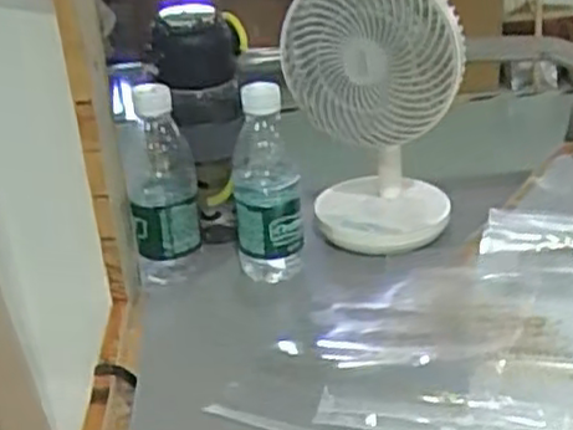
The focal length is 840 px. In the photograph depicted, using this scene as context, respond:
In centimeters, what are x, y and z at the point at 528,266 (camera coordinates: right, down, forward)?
(20.2, 4.3, 68.3)

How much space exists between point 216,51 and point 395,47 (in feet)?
0.530

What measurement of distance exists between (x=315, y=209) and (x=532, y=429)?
353mm

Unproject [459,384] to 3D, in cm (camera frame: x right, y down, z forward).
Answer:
(12.2, 12.0, 58.0)

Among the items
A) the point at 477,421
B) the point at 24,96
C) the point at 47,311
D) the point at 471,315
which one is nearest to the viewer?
the point at 477,421

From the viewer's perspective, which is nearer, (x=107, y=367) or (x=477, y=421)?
(x=477, y=421)

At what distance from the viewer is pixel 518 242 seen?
0.728 meters

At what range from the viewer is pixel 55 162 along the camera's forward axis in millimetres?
719

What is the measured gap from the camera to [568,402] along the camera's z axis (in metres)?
0.551

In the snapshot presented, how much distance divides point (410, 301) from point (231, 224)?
228 mm

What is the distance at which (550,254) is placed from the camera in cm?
69.4

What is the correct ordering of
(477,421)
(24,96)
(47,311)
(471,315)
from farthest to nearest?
(47,311)
(24,96)
(471,315)
(477,421)

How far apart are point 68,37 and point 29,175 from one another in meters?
0.143

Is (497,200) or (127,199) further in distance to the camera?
(497,200)

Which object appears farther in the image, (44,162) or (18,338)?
(18,338)

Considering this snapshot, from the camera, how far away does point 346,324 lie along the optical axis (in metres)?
0.689

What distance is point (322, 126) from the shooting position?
74.4cm

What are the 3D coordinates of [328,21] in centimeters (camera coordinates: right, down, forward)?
(3.7, -16.4, 71.6)

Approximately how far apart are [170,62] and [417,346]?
338 millimetres

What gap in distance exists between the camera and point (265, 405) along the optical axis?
610mm

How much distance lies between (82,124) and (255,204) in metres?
0.157

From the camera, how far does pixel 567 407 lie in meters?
0.549

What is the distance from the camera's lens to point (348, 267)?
0.775m
